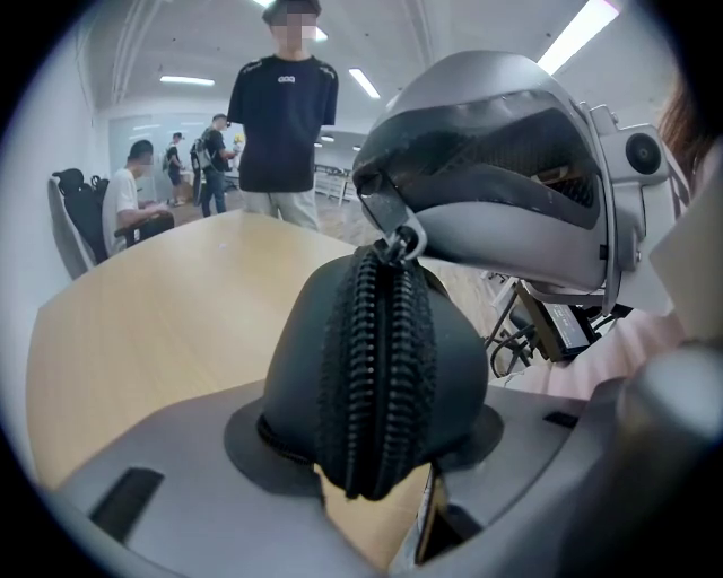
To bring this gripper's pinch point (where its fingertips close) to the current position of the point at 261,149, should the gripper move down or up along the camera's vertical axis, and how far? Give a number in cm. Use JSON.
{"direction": "up", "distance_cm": 65.1}

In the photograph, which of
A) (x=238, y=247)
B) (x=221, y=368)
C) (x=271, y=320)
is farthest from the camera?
(x=238, y=247)

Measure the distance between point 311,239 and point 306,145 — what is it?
475 millimetres

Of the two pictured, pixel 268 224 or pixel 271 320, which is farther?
pixel 268 224

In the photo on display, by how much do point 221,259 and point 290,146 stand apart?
22.61 inches

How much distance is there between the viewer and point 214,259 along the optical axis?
37.8cm

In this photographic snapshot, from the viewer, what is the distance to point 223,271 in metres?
0.35

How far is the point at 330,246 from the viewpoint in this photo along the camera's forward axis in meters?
0.57

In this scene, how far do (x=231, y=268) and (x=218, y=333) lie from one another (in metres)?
0.21

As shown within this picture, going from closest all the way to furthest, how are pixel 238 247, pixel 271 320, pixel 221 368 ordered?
pixel 221 368, pixel 271 320, pixel 238 247

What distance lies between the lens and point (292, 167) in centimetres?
63.5

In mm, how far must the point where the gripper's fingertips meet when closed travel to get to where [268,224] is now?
721

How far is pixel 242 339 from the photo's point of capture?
24.2 cm

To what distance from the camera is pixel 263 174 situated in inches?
24.06

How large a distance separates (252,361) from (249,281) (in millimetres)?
203

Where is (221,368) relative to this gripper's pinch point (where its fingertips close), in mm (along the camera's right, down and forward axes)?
(-219, 67, 84)

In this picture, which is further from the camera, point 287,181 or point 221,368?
point 287,181

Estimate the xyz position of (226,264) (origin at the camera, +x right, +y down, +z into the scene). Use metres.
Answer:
(-0.362, -0.059, 0.374)

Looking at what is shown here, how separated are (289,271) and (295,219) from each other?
19.74 inches

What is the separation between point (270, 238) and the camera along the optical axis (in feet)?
1.73

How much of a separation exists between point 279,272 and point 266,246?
15.4 centimetres

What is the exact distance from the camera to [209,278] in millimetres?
321

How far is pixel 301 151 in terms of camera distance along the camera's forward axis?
2.022ft

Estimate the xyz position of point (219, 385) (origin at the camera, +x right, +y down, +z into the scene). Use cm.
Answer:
(-20.2, 13.7, 17.5)

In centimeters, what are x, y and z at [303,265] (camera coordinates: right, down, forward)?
(-16.7, -5.8, 44.4)

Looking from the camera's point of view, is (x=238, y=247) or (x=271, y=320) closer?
(x=271, y=320)
